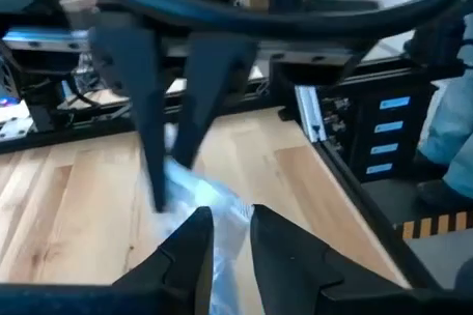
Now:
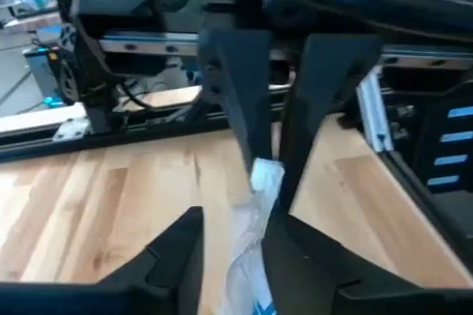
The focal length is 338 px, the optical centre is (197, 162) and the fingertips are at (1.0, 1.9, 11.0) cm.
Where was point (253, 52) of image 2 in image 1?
[138, 50]
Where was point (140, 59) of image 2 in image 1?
[53, 56]
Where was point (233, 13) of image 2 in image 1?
[129, 12]
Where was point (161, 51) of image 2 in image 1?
[66, 48]
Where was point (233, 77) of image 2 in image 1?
[124, 73]
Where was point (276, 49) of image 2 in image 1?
[179, 45]
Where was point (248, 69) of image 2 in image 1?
[137, 66]
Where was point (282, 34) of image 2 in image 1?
[174, 32]
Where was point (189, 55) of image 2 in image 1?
[90, 52]
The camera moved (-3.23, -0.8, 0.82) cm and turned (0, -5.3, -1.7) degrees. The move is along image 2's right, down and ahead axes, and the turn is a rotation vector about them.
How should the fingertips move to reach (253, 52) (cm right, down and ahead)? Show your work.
Same point in image 1: (138, 50)
Lens distortion: small
Corrected for the turn = (138, 50) rotated by (0, 5.3, 1.7) degrees = (173, 50)
Shift in x = 173 - 253 = -80 px
Pixels from centre = 173 - 197 = -24 px
Depth = (focal length * move right - pixels from centre * move ahead) / shift = (338 * (-3.23) - (-24) * 0.82) / (-80) = (-1091.74 - (-19.68)) / (-80) = -1072.06 / (-80) = 13.4 cm
Right of the camera = (x - centre x) * depth / focal length = (253 - 197) * 13.4 / 338 = 2.2 cm
Down from the camera = (y - centre y) * depth / focal length = (52 - 162) * 13.4 / 338 = -4.4 cm
Offset = (right, down, depth) - fingertips = (2.2, -4.4, 13.4) - (1.0, 1.9, 11.0) = (1.2, -6.3, 2.4) cm
Would closing now pinch that exact spot? no
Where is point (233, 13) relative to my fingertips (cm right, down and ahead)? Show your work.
Same point in image 1: (129, 12)
Lens distortion: small
Corrected for the turn = (129, 12) rotated by (0, 5.3, 1.7) degrees = (165, 13)
Shift in x = 165 - 233 = -68 px
Pixels from centre = 165 - 197 = -32 px
Depth = (focal length * move right - pixels from centre * move ahead) / shift = (338 * (-3.23) - (-32) * 0.82) / (-68) = (-1091.74 - (-26.24)) / (-68) = -1065.5 / (-68) = 15.7 cm
Right of the camera = (x - centre x) * depth / focal length = (233 - 197) * 15.7 / 338 = 1.7 cm
Down from the camera = (y - centre y) * depth / focal length = (13 - 162) * 15.7 / 338 = -6.9 cm
Offset = (right, down, depth) - fingertips = (1.7, -6.9, 15.7) - (1.0, 1.9, 11.0) = (0.7, -8.8, 4.7) cm
Would closing now pinch that exact spot? no
